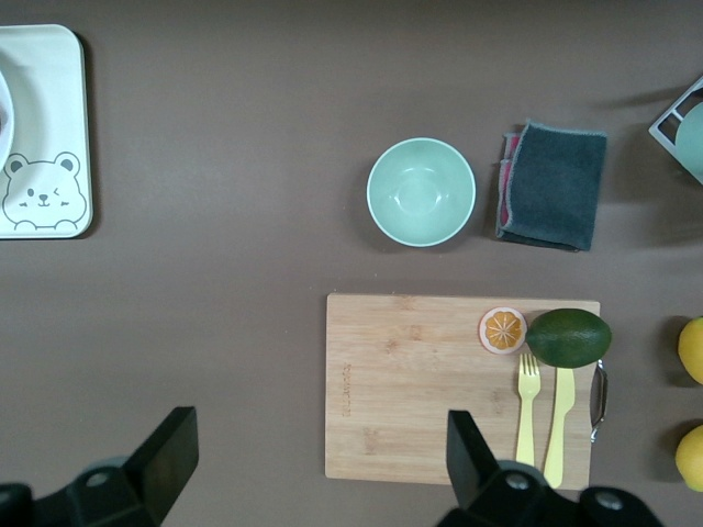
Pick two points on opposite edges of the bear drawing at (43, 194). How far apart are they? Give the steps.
Real span ≈ 8.7 cm
Opposite edges: (42, 160), (45, 227)
Span in pixels = √((45 − 42)² + (227 − 160)²) = 67 px
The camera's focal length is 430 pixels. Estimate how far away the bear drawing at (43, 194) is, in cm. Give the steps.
Distance = focal length × real span / span in pixels = 430 × 8.7 / 67 = 55.8 cm
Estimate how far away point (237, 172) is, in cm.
53.7
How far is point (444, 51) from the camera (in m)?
0.509
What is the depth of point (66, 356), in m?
0.570
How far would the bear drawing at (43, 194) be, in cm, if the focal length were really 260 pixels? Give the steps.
Distance = focal length × real span / span in pixels = 260 × 8.7 / 67 = 33.8 cm
